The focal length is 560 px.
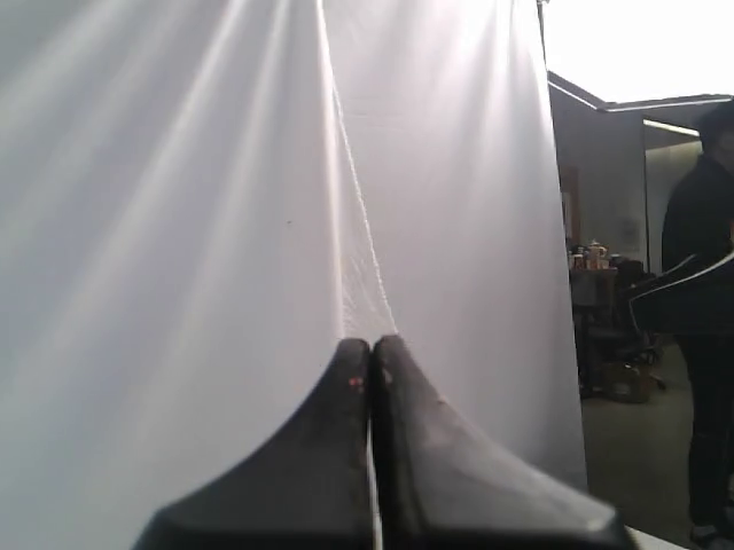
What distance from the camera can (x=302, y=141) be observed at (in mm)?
783

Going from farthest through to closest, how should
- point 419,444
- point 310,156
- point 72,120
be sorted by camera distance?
point 310,156
point 72,120
point 419,444

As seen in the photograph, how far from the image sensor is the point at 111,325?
0.65 m

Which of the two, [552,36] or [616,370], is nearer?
[552,36]

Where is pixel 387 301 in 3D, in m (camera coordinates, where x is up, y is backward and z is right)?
(-0.083, -0.895, 0.035)

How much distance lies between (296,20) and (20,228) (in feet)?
1.42

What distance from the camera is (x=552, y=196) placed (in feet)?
3.63

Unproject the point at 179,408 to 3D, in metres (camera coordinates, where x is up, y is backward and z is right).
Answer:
(-0.195, -0.698, -0.228)

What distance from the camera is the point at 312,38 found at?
2.586 ft

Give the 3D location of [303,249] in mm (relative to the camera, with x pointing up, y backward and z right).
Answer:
(1, -782, -86)

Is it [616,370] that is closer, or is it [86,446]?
[86,446]

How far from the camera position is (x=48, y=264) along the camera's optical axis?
618 millimetres

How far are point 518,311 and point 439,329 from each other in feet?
0.64

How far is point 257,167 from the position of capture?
0.75 metres

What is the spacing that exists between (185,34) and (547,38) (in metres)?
0.72

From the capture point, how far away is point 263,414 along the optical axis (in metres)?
0.76

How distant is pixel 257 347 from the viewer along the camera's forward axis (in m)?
0.75

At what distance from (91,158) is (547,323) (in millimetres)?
846

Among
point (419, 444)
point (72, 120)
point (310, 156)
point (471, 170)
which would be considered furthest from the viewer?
point (471, 170)

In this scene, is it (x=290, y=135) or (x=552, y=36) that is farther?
(x=552, y=36)

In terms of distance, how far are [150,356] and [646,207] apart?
4032mm

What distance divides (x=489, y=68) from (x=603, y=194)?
3.28 metres

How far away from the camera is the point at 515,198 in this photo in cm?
105.1
